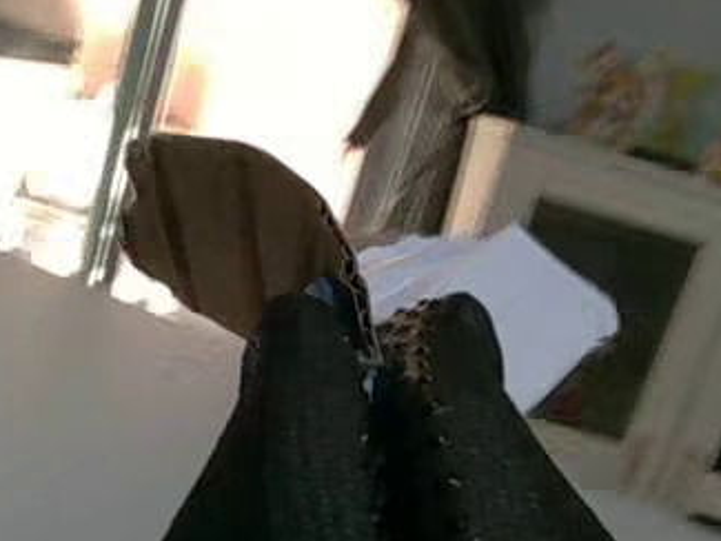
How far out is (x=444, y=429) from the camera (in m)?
0.07

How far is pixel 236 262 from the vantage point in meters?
0.13

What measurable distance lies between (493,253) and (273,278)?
4.5cm

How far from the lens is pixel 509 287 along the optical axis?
15.6 cm

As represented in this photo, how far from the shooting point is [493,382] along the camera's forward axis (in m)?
0.08

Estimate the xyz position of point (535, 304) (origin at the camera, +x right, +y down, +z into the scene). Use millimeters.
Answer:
(30, 6, 158)

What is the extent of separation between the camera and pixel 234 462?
0.225ft

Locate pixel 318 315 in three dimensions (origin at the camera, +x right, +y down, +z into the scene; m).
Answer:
(-0.004, 0.005, 0.090)

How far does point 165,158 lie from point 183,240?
0.040ft

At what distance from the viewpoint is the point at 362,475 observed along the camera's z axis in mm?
68

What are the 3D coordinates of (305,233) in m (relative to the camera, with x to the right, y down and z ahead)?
(-0.008, -0.005, 0.123)

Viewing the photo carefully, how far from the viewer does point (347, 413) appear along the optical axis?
0.242ft

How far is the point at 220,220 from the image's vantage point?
0.12 m

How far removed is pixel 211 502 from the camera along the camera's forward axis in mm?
66
